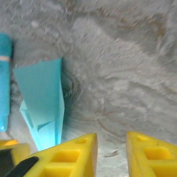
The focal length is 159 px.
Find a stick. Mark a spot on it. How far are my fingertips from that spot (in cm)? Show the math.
Where the fingertips would meet: at (112, 139), depth ≈ 9.3 cm
Stick: at (0, 84), depth ≈ 36.7 cm
Forward = object depth - fingertip depth = 36.7 - 9.3 = 27.4 cm
Right of the fingertips ≈ -25.8 cm
Down from the fingertips ≈ -2.6 cm
Total distance = √(forward² + right² + down²) = √(27.4² + (-25.8)² + (-2.6)²) = 37.7 cm
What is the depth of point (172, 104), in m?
0.17
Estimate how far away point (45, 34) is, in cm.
32.7
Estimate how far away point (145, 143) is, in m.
0.07
